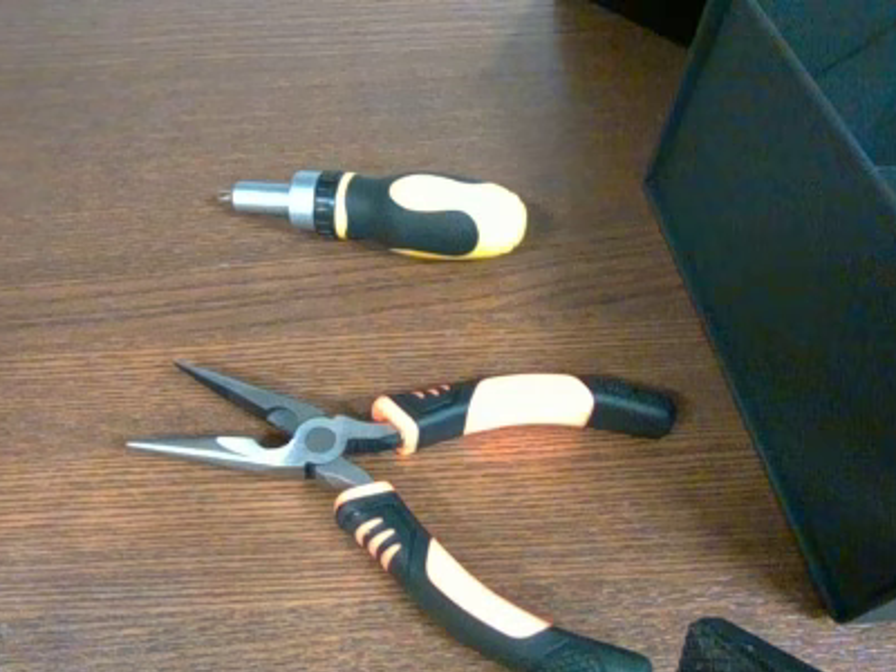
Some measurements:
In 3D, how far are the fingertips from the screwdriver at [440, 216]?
0.188 m.
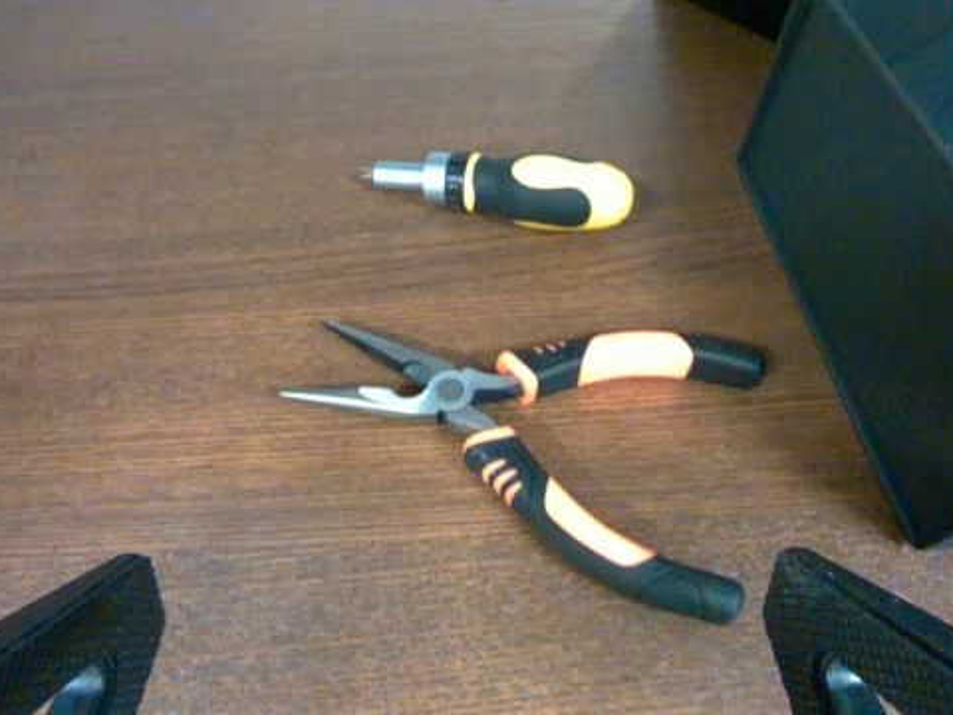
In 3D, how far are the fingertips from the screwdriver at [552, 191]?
0.188 m.
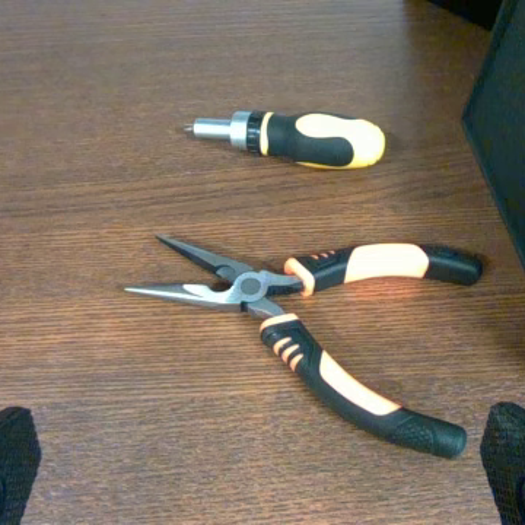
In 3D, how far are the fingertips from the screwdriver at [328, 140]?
0.188 m.
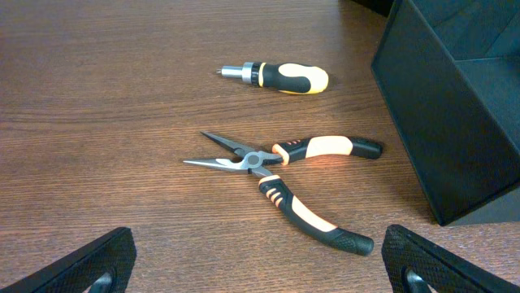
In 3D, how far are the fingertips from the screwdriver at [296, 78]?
0.188 m.
